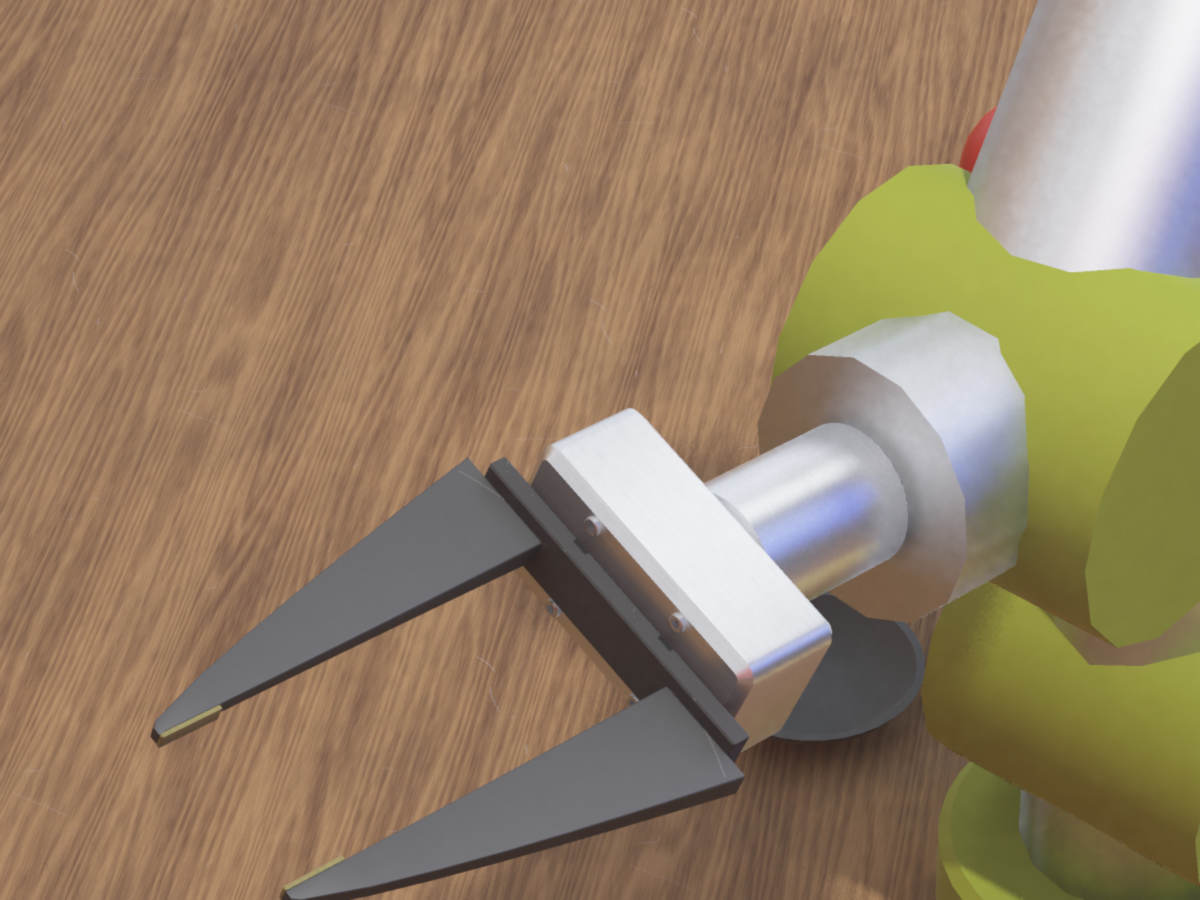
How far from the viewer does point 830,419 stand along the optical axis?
42.97 inches

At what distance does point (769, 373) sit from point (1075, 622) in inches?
21.15

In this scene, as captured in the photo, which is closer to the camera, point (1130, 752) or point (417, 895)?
point (1130, 752)

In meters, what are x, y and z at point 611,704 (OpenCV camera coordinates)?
(0.004, 0.092, 1.486)

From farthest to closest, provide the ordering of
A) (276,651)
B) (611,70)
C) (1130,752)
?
(611,70) → (1130,752) → (276,651)

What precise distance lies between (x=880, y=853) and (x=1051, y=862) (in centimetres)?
8.4

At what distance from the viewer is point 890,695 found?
1.477 m

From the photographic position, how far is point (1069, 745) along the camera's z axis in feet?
4.275

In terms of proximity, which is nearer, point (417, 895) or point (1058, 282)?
point (1058, 282)

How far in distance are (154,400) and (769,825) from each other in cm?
34.3

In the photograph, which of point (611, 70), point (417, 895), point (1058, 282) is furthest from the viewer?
point (611, 70)

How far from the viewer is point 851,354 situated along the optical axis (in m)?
1.079

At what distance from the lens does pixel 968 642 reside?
132.0 cm

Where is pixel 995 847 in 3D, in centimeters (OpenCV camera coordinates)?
(13.3, 13.4, 137.5)

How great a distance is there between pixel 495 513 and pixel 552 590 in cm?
2.5

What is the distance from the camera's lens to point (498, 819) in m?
0.982

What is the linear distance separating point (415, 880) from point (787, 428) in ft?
0.656

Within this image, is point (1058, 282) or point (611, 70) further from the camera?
point (611, 70)

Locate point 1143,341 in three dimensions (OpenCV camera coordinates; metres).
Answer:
(0.143, -0.029, 1.075)

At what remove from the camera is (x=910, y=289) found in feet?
3.628

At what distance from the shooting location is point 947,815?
1.389 meters

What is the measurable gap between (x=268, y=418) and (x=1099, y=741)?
17.69 inches

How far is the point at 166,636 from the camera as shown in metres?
1.521
